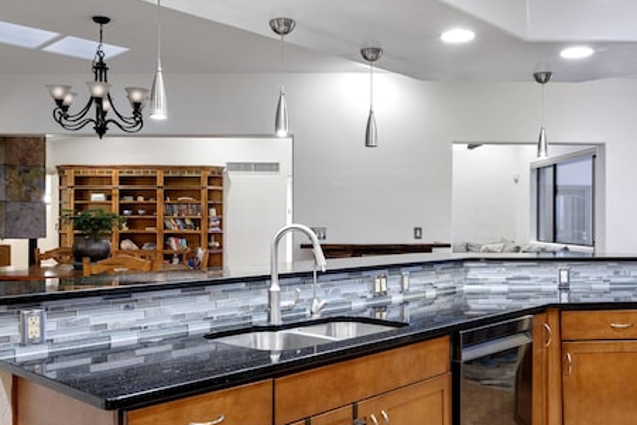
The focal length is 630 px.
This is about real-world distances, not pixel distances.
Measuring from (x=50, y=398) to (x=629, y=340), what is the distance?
2558 mm

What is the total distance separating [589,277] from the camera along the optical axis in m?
3.66

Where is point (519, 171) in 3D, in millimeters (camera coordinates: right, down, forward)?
(2797, -570, 8689)

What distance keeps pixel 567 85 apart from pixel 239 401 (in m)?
5.18

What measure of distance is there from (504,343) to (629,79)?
423 cm

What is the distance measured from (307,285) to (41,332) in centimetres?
114

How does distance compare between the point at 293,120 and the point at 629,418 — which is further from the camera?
the point at 293,120

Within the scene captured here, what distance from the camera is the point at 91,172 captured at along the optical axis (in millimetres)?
9282

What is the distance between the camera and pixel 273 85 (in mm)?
5869

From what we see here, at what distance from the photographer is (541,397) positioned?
293 cm

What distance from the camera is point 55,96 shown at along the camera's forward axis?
4532 millimetres

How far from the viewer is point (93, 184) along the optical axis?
9430 mm

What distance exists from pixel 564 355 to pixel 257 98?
3.79m

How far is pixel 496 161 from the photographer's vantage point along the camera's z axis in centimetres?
900

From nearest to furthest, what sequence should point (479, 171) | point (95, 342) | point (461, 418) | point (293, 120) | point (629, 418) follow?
point (95, 342)
point (461, 418)
point (629, 418)
point (293, 120)
point (479, 171)

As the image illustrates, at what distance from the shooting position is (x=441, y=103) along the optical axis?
5876mm

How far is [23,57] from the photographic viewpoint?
5.44 meters

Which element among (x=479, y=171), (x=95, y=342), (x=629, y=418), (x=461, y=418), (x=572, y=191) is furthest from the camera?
(x=479, y=171)

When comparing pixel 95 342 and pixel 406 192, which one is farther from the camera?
pixel 406 192

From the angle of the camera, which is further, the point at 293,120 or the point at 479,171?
the point at 479,171

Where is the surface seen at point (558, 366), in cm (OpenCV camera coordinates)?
(115, 74, 297)

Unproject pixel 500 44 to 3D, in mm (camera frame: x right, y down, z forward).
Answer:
(926, -853, 3173)

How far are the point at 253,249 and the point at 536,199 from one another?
415cm
